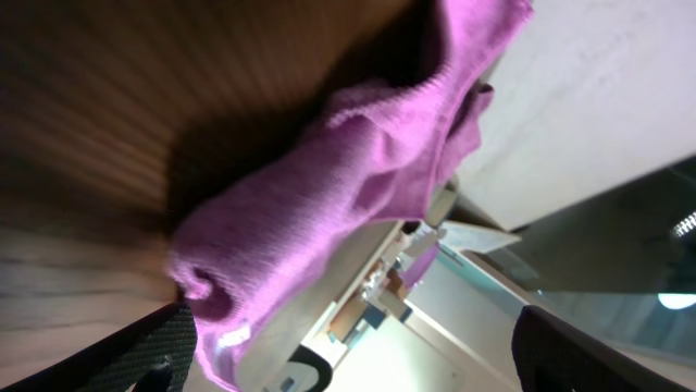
Checking pixel [324, 136] against pixel [225, 261], the one with less depth is pixel [225, 261].
The distance from the camera to pixel [131, 243] is 10 centimeters.
Measured from the camera, pixel [288, 113] sits behind pixel [153, 346] by 5 centimeters.
Seen from the camera, pixel [290, 166] lies further off than pixel [233, 70] by about 3 centimeters.
In the real scene, pixel [225, 261] and pixel [131, 243] are separated by 3 centimeters, point to point.
